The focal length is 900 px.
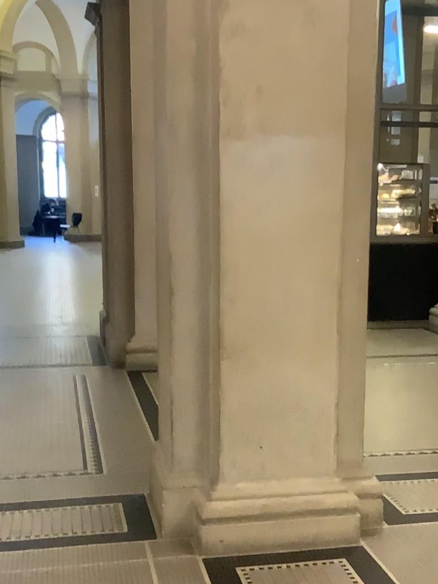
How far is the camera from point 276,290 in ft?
12.4

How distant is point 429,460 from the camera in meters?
4.81

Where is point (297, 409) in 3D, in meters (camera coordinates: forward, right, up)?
(3.88, 0.34, -0.51)

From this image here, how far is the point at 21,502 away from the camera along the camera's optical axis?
4.36 m

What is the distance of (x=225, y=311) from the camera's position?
376cm

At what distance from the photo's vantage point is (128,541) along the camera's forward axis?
12.9 ft

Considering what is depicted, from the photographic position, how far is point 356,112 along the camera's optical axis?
394 cm

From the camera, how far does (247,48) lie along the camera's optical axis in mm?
3640

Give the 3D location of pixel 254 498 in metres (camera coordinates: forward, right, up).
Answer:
(3.85, 0.15, -0.89)

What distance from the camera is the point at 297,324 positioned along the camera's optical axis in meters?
3.82

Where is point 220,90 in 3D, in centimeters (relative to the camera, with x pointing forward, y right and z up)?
(365, 1, 80)

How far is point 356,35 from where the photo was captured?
12.7ft
